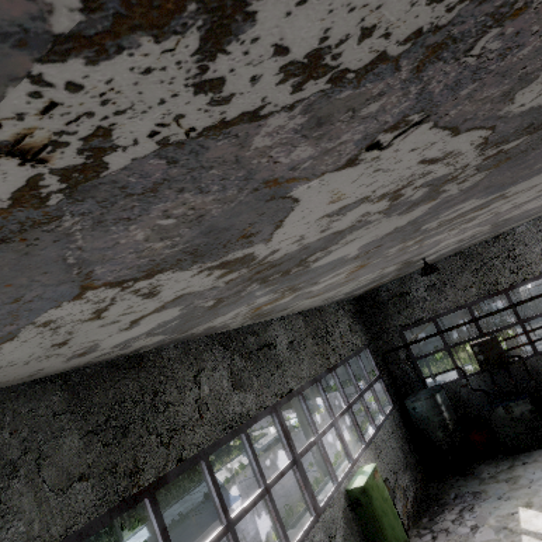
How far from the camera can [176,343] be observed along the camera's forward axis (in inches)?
309

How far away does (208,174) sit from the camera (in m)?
1.97

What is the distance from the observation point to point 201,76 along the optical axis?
1.33m

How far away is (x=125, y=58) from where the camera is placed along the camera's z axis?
1.14m

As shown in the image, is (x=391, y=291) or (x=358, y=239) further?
(x=391, y=291)

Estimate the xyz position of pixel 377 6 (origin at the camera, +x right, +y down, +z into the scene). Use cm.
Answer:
(31, -78, 135)

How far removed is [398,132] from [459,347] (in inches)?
1740

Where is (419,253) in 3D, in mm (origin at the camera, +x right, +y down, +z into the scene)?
(3343, -381, 10186)

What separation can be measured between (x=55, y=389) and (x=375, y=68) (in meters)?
5.44

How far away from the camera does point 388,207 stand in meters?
4.11

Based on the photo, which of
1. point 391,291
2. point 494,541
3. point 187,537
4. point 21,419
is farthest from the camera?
point 187,537

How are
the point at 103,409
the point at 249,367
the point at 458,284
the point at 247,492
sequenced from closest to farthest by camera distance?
the point at 103,409 < the point at 249,367 < the point at 458,284 < the point at 247,492

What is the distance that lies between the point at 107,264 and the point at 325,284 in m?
6.17

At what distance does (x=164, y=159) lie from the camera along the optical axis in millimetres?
1694

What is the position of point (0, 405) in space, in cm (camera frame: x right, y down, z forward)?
(-301, 150, 494)

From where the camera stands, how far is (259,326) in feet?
34.6

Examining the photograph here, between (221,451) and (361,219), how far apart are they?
37218mm

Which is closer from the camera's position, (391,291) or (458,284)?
(458,284)

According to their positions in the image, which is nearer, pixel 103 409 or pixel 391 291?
pixel 103 409

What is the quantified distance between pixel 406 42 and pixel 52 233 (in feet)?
5.16

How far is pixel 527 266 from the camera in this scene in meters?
15.4

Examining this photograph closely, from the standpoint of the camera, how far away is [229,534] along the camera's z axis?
7.02 metres

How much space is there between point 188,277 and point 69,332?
114 centimetres
